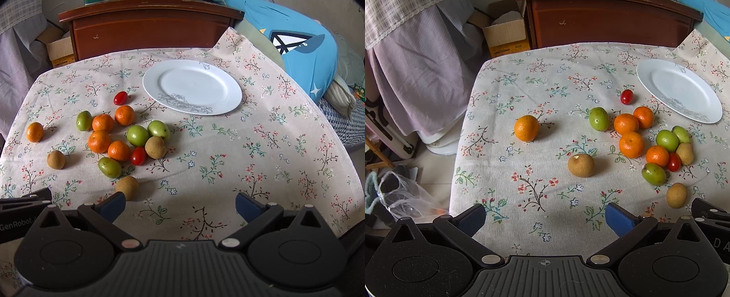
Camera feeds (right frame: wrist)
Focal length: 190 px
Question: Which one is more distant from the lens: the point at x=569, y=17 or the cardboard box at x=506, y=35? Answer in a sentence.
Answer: Between the point at x=569, y=17 and the cardboard box at x=506, y=35, the one lying at greater depth is the cardboard box at x=506, y=35.

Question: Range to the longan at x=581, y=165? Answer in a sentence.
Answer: The longan at x=581, y=165 is at a depth of 19.5cm.

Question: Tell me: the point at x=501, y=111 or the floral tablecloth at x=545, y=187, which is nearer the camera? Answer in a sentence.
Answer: Of the point at x=501, y=111 and the floral tablecloth at x=545, y=187, the one in front from the camera's view is the floral tablecloth at x=545, y=187.

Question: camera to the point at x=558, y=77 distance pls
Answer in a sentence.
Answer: The estimated depth of the point at x=558, y=77 from the camera is 33.8cm.

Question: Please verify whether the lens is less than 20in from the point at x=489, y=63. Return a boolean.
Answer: true

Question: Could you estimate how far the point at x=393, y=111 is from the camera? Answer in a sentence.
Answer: The point at x=393, y=111 has a depth from the camera of 45.8cm.

